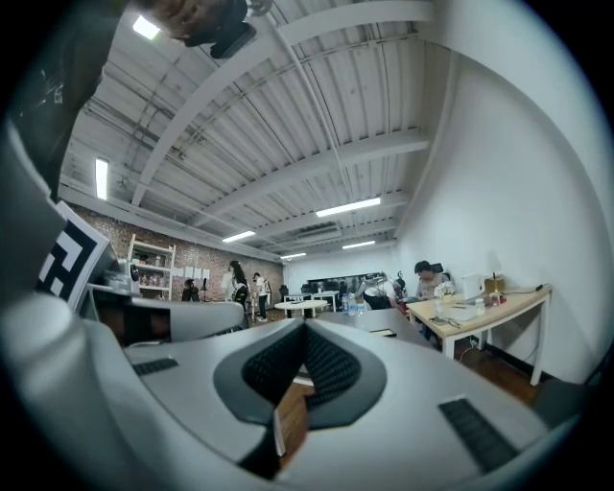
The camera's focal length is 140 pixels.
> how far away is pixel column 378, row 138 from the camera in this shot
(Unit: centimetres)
The distance from the camera to pixel column 378, row 138 is 172 cm.
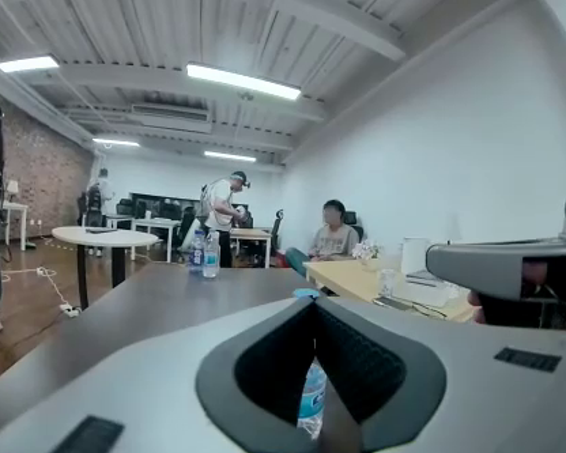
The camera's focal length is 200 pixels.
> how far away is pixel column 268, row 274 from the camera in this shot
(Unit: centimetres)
The distance from the camera to pixel column 268, row 274 is 113 cm.
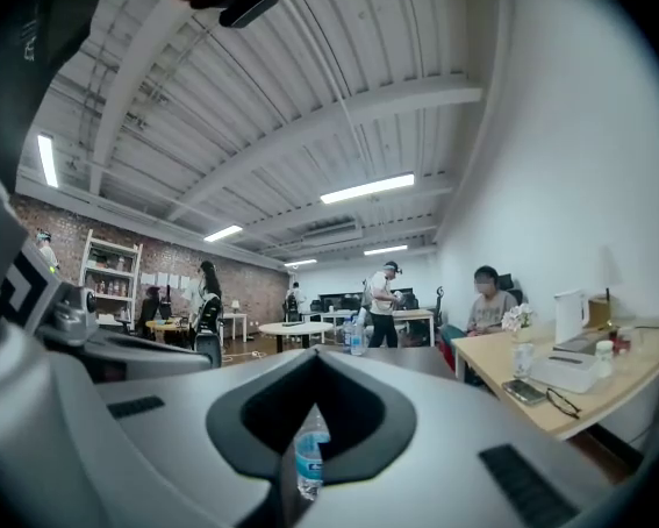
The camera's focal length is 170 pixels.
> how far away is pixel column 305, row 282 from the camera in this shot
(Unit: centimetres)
The distance from the camera to pixel column 305, row 282 is 564 cm.
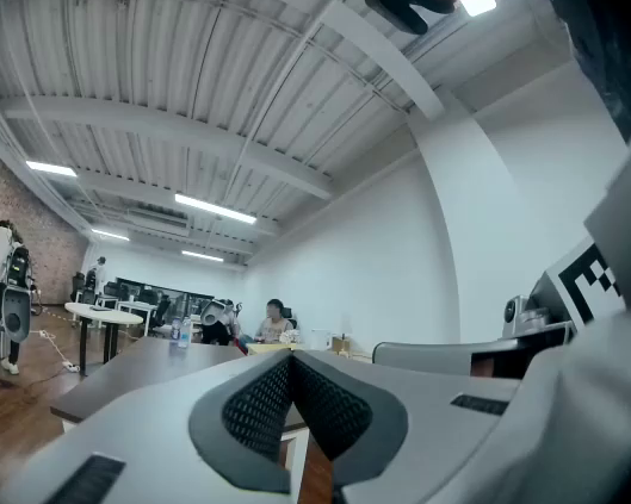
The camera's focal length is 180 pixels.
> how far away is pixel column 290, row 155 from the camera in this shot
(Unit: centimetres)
The distance from the camera to pixel column 290, row 155 is 225 cm.
